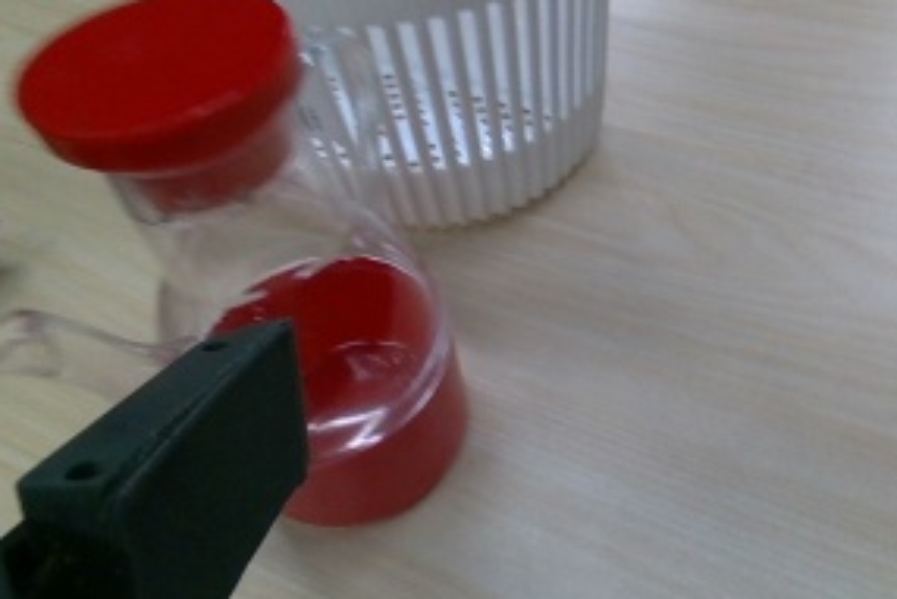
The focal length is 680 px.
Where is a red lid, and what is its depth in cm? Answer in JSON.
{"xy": [152, 89], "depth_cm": 10.2}
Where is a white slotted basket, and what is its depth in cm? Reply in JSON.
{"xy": [475, 1], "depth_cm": 17.7}
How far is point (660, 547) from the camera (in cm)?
16.9
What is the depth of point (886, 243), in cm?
23.0
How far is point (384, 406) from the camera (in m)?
0.153
